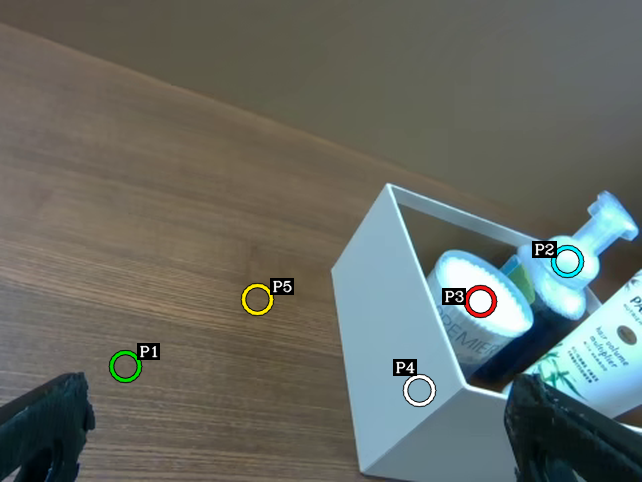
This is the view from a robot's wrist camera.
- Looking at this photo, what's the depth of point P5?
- It's about 339 mm away.
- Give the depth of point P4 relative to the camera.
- It's about 238 mm away.
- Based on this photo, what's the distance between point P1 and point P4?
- My estimate is 170 mm.
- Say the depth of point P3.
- It's roughly 322 mm from the lens.
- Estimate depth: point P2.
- Approximately 338 mm.
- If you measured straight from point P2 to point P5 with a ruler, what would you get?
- Best guess: 240 mm.
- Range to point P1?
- 251 mm or so.
